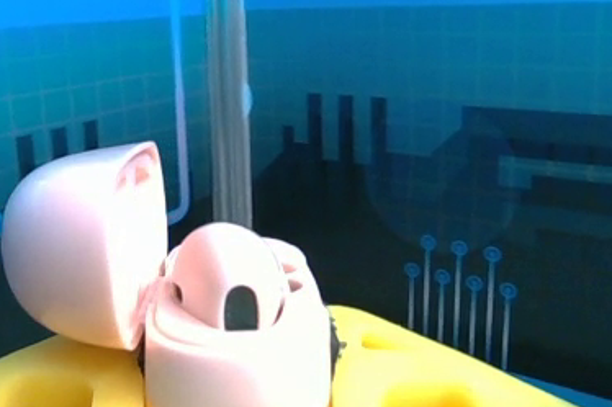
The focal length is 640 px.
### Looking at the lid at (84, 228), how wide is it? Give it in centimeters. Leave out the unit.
2.2

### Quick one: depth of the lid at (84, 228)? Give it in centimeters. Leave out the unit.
7.0

